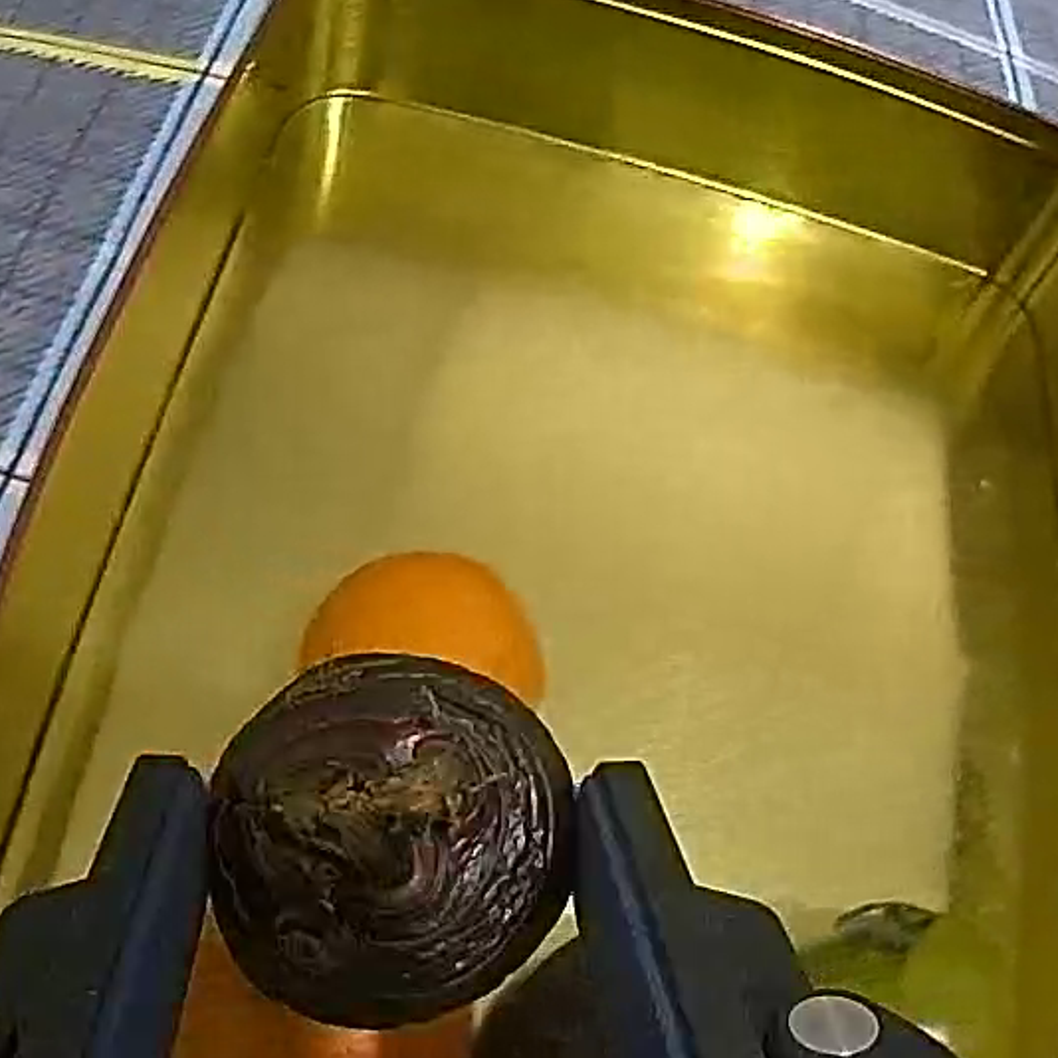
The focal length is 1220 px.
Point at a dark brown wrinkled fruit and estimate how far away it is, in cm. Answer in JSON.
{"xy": [395, 799], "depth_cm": 10.8}
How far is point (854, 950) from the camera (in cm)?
14.6
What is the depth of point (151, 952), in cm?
8.8
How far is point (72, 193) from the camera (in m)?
0.24
